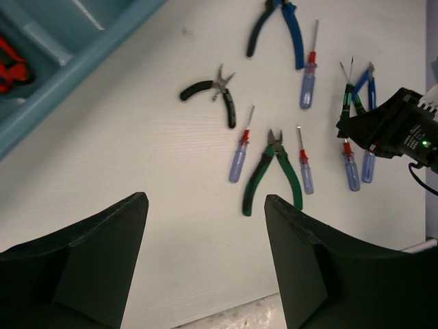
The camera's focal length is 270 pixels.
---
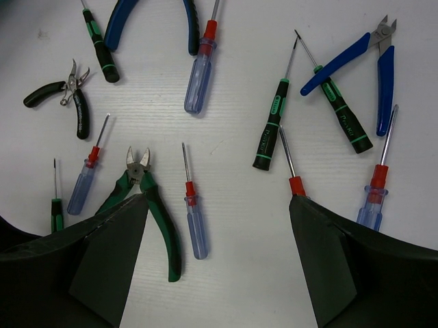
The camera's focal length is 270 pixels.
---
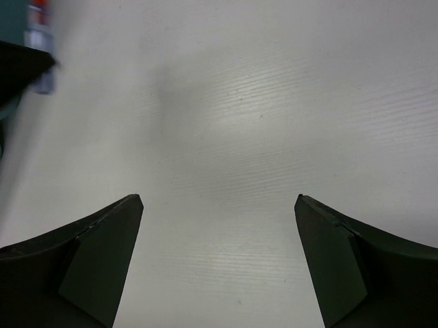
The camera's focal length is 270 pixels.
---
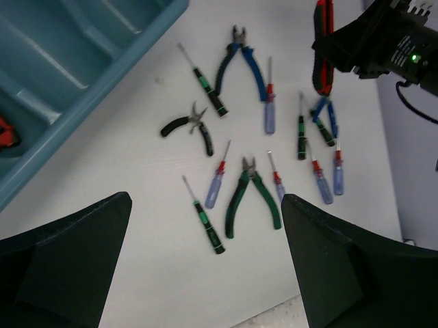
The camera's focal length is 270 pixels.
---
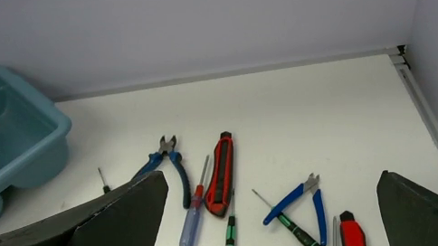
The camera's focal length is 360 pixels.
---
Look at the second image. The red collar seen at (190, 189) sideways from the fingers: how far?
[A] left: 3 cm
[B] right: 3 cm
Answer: [A]
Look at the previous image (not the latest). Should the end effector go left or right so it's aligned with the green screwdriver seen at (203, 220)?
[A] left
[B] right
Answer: [A]
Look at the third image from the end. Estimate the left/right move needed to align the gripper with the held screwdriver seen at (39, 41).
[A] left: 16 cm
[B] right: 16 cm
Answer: [A]
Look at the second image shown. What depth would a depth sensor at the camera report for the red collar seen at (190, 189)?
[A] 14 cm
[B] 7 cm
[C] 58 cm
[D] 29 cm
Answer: [D]
